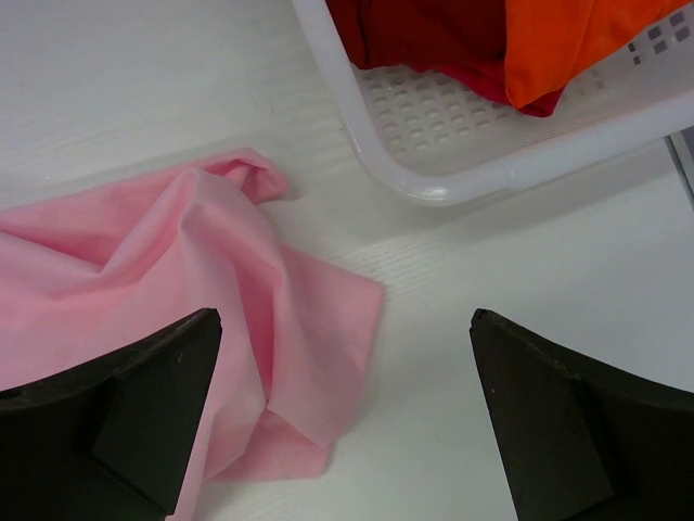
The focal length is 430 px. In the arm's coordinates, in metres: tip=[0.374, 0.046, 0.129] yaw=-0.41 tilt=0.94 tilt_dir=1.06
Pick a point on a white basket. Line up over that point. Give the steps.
White basket: pixel (435, 141)
Spot straight below the gripper: (322, 306)
Error right in the image ≈ 0.077 m
Error up in the image ≈ 0.111 m
Image right, in the arm's axes = (cos(yaw), sin(yaw)) = (cos(-0.41), sin(-0.41)) = (0.917, -0.399)
Image up, in the arm's axes = (-sin(yaw), cos(yaw)) = (0.399, 0.917)
Move = error right * image right + error up * image up = 0.077 * (0.917, -0.399) + 0.111 * (0.399, 0.917) = (0.115, 0.071) m
Goal = tip + move = (0.374, 0.046) + (0.115, 0.071) = (0.489, 0.117) m
Distance to move = sqrt(0.115^2 + 0.071^2) = 0.135 m
Already lined up (within 0.02 m)? 0.135 >= 0.02, so no
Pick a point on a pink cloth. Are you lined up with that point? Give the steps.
Pink cloth: pixel (104, 265)
Spot straight below the gripper: (322, 306)
Error right in the image ≈ -0.127 m
Error up in the image ≈ 0.026 m
Image right, in the arm's axes = (cos(yaw), sin(yaw)) = (cos(-0.41), sin(-0.41)) = (0.917, -0.399)
Image up, in the arm's axes = (-sin(yaw), cos(yaw)) = (0.399, 0.917)
Move = error right * image right + error up * image up = -0.127 * (0.917, -0.399) + 0.026 * (0.399, 0.917) = (-0.106, 0.075) m
Goal = tip + move = (0.374, 0.046) + (-0.106, 0.075) = (0.268, 0.121) m
Distance to move = sqrt((-0.106)^2 + 0.075^2) = 0.130 m
Lined up (within 0.02 m)? 0.130 >= 0.02, so no
